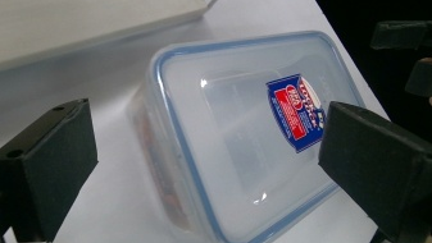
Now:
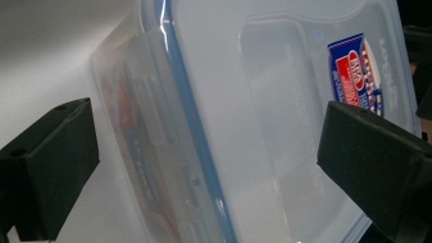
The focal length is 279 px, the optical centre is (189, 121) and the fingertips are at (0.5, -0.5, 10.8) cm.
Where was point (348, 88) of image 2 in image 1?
[286, 108]
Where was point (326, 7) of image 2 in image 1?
[269, 63]
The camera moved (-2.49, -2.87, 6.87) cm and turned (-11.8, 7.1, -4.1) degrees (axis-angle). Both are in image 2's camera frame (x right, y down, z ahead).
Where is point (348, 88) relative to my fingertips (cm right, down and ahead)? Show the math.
Match in image 1: (286, 108)
Lens distortion: small
Without the rotation = (286, 108) rotated by (11.8, -7.1, 4.1) degrees = (253, 56)
Parallax in x = 253 - 348 = -95 px
Pixels from centre = 253 - 189 = 64 px
Depth = (focal length * move right - pixels from centre * move ahead) / parallax = (279 * (-2.49) - 64 * 6.87) / (-95) = (-694.71 - 439.68) / (-95) = -1134.39 / (-95) = 11.9 cm
Right of the camera = (x - centre x) * depth / focal length = (348 - 189) * 11.9 / 279 = 6.8 cm
Down from the camera = (y - centre y) * depth / focal length = (88 - 121) * 11.9 / 279 = -1.4 cm
Offset = (right, down, depth) - fingertips = (6.8, -1.4, 11.9) - (0.5, -0.5, 10.8) = (6.3, -0.9, 1.1) cm
If I closed now, would that point be between the fingertips? no
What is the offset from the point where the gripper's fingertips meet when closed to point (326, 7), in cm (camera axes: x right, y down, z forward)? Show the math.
Match in image 1: (269, 63)
Lens distortion: small
Without the rotation = (269, 63) rotated by (11.8, -7.1, 4.1) degrees = (243, 7)
Parallax in x = 243 - 326 = -83 px
Pixels from centre = 243 - 189 = 54 px
Depth = (focal length * move right - pixels from centre * move ahead) / parallax = (279 * (-2.49) - 54 * 6.87) / (-83) = (-694.71 - 370.98) / (-83) = -1065.69 / (-83) = 12.8 cm
Right of the camera = (x - centre x) * depth / focal length = (326 - 189) * 12.8 / 279 = 6.3 cm
Down from the camera = (y - centre y) * depth / focal length = (7 - 121) * 12.8 / 279 = -5.2 cm
Offset = (right, down, depth) - fingertips = (6.3, -5.2, 12.8) - (0.5, -0.5, 10.8) = (5.8, -4.7, 2.0) cm
If I closed now, would that point be between the fingertips? no
